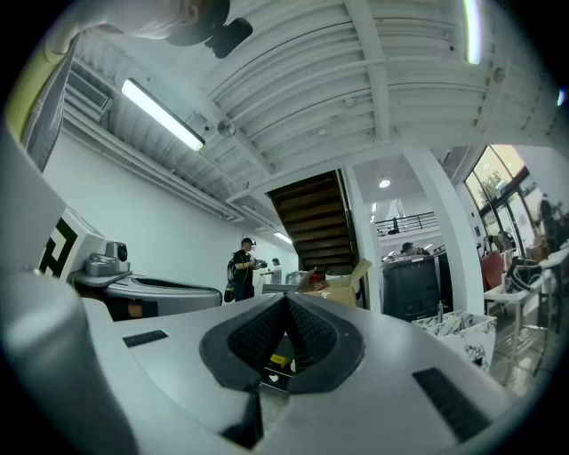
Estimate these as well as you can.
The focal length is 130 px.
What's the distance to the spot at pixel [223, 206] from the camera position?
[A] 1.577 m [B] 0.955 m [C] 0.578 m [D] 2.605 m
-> D
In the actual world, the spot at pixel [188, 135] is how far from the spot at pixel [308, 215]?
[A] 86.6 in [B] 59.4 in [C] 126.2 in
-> A
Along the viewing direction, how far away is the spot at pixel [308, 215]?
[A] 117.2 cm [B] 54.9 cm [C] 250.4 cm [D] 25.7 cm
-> C
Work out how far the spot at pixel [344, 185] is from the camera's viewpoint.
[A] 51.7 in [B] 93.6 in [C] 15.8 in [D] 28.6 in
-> B
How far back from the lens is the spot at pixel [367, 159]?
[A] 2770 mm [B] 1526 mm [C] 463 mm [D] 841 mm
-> B
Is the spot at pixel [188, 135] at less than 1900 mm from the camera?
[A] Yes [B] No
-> A
